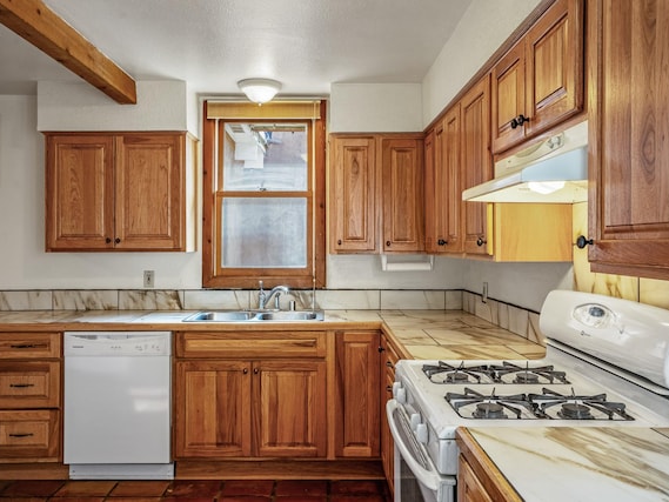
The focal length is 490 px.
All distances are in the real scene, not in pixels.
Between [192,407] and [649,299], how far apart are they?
2328 millimetres

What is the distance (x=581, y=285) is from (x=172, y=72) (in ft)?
8.37

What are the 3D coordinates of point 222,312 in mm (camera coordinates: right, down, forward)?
(-776, 424, 3378)

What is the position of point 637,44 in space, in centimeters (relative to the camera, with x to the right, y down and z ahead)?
(59, -41, 98)

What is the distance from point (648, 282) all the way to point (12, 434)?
320 cm

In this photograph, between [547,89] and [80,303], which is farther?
[80,303]

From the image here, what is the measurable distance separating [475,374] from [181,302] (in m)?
2.31

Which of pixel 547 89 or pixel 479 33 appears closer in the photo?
pixel 547 89

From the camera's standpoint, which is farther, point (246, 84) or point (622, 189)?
point (246, 84)

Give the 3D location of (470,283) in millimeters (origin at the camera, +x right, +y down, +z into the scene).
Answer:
(904, 219, 3285)

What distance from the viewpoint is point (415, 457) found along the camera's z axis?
4.84 ft

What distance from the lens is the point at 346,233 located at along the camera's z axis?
318 cm

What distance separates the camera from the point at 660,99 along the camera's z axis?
0.91 metres

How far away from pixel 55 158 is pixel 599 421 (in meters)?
3.22

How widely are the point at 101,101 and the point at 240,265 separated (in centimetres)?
139

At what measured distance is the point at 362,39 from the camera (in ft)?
8.46

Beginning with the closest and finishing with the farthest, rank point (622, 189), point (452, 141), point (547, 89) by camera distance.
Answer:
point (622, 189)
point (547, 89)
point (452, 141)

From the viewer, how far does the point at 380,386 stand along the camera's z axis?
285 centimetres

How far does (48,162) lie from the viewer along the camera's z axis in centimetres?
308

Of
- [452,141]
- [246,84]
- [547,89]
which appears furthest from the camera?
[246,84]

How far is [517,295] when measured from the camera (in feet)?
8.23

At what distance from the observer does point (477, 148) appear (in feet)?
6.90

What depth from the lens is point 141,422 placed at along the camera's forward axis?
2.77m
